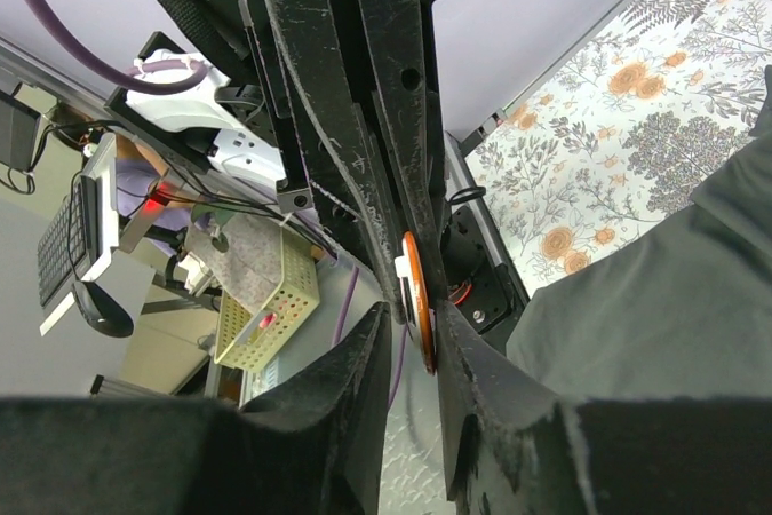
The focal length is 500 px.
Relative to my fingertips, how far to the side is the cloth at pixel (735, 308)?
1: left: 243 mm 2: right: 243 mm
2
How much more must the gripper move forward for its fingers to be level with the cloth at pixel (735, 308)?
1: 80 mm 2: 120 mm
2
